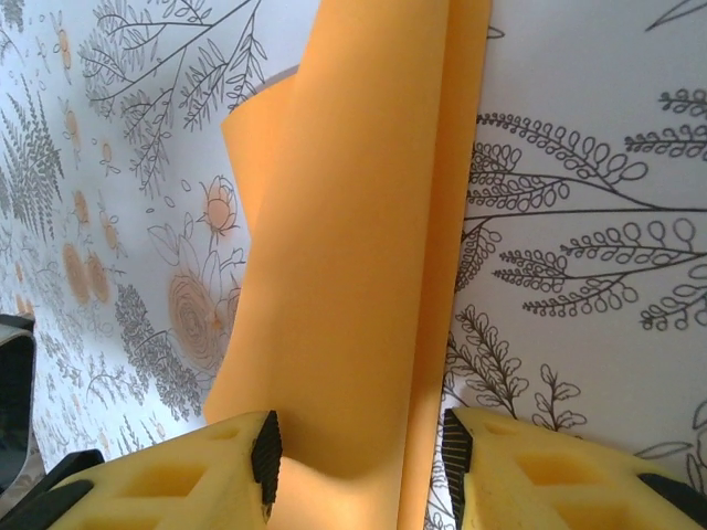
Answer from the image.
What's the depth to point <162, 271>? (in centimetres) Approximately 17.9 cm
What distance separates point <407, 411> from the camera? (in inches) Approximately 3.7 in
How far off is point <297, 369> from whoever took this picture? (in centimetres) Approximately 9.5 cm
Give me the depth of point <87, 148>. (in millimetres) Approximately 207 mm
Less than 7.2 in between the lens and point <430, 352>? Yes
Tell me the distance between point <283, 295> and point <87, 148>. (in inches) Approximately 6.8 in
